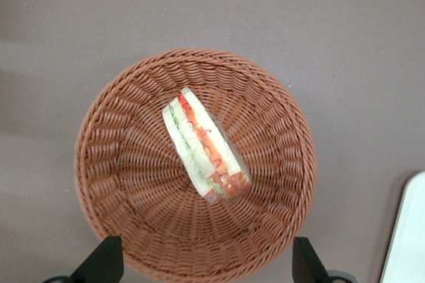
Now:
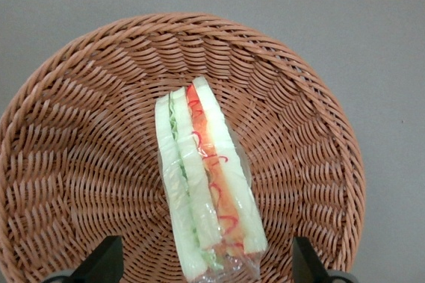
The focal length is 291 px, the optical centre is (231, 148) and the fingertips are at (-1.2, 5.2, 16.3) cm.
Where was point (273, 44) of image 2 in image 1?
[223, 54]
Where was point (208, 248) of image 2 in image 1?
[209, 177]
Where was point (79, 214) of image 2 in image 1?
[134, 198]
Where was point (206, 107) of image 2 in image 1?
[192, 104]
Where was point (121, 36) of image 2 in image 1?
[130, 78]
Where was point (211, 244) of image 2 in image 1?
[210, 174]
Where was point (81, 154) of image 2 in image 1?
[124, 158]
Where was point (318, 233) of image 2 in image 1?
[291, 168]
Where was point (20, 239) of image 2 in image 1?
[104, 218]
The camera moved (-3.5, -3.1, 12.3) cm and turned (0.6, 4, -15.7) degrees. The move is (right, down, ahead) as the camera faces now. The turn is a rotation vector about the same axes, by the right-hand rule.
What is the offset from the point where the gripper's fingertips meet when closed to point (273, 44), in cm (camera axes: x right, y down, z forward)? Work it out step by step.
In image 1: (223, 54)
Lens distortion: small
Corrected for the turn = (223, 54) rotated by (-0.6, -4, 15.7) degrees = (228, 56)
Parallax in x = 228 − 273 = -45 px
Pixels from centre = 228 − 231 = -3 px
Depth = (focal length × move right − pixels from centre × move ahead) / parallax = (291 × (-3.5) − (-3) × 12.3) / (-45) = (-1018.5 − (-36.9)) / (-45) = -981.6 / (-45) = 21.8 cm
Right of the camera = (x − centre x) × depth / focal length = (273 − 231) × 21.8 / 291 = 3.1 cm
Down from the camera = (y − centre y) × depth / focal length = (44 − 148) × 21.8 / 291 = -7.8 cm
From the fingertips = (right, down, depth) − fingertips = (3.1, -7.8, 21.8) − (-1.2, 5.2, 16.3) = (4.3, -13.0, 5.5) cm
Would the fingertips close on that exact spot? no
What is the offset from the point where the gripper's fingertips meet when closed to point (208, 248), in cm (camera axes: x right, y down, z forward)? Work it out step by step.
In image 1: (209, 177)
Lens distortion: small
Corrected for the turn = (209, 177) rotated by (-0.6, -4, 15.7) degrees = (181, 170)
Parallax in y = 170 − 248 = -78 px
Pixels from centre = 170 − 148 = 22 px
Depth = (focal length × move down − pixels from centre × move ahead) / parallax = (291 × (-3.1) − 22 × 12.3) / (-78) = (-902.1 − 270.6) / (-78) = -1172.7 / (-78) = 15.0 cm
Right of the camera = (x − centre x) × depth / focal length = (208 − 231) × 15.0 / 291 = -1.2 cm
Down from the camera = (y − centre y) × depth / focal length = (248 − 148) × 15.0 / 291 = 5.2 cm
From the fingertips = (right, down, depth) − fingertips = (-1.2, 5.2, 15.0) − (-1.2, 5.2, 16.3) = (0.0, 0.0, -1.3) cm
Would the fingertips close on that exact spot? yes
